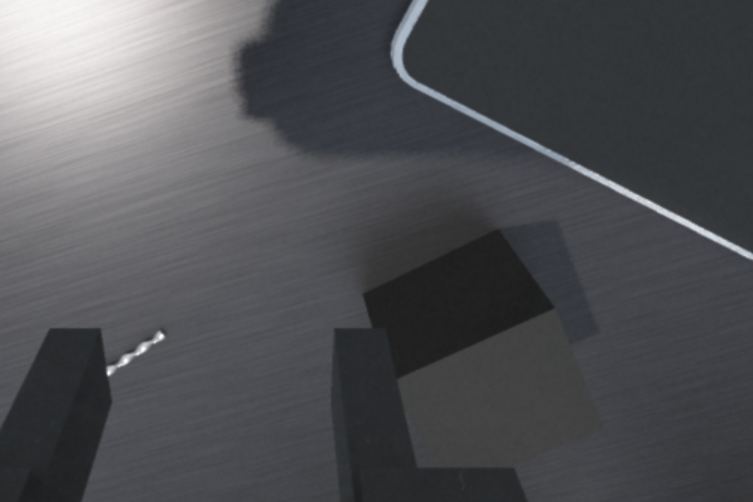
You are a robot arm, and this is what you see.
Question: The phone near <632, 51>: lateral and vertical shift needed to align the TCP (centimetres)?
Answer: right: 11.2 centimetres, up: 2.5 centimetres

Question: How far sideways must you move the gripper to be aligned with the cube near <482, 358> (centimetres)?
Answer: right: 6.9 centimetres

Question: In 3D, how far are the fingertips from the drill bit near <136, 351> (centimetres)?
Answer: around 14.7 centimetres

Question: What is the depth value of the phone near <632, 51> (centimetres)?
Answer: around 20.7 centimetres

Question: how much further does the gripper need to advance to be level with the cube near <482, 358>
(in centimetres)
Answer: around 7.2 centimetres

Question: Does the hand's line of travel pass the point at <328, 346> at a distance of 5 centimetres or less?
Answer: no

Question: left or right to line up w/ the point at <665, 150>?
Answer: right

